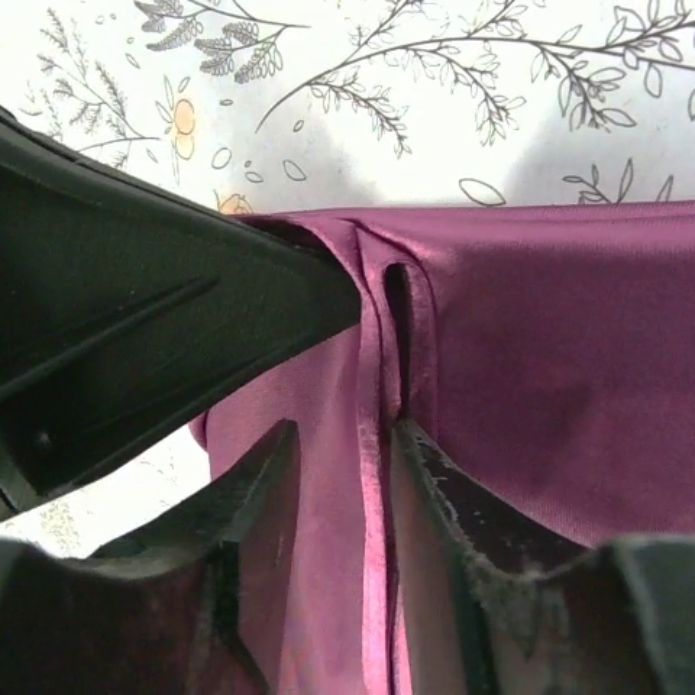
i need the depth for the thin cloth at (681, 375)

4.0 inches

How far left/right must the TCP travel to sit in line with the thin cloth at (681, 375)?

Right by 2.2 inches

